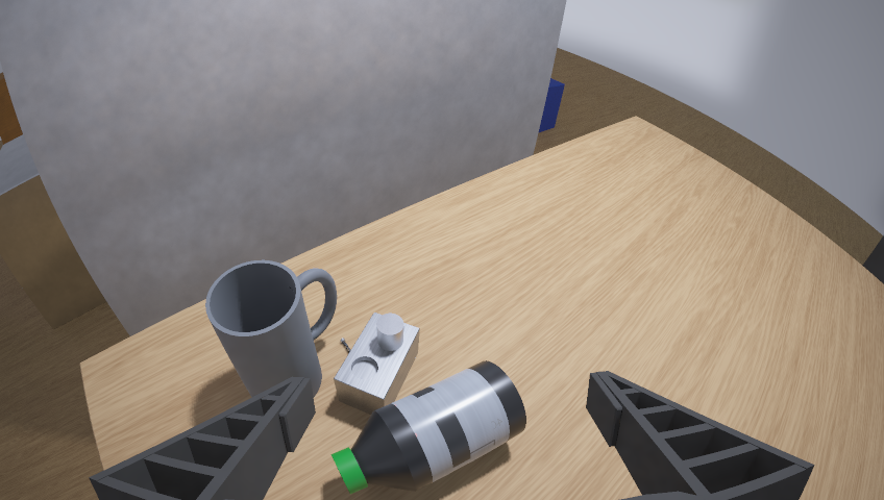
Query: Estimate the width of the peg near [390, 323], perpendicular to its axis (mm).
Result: 20
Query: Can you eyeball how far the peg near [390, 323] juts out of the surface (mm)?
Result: 21
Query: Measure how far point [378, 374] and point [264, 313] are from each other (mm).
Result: 104
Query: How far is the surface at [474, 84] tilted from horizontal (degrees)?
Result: 90
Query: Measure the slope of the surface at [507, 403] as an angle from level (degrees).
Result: 29
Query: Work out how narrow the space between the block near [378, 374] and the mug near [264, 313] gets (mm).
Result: 20
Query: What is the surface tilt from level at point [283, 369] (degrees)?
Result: 90
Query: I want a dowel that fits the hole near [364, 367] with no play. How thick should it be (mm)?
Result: 20
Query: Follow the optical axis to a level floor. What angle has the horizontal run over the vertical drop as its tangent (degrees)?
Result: 48
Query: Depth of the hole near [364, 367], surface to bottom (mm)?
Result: 6
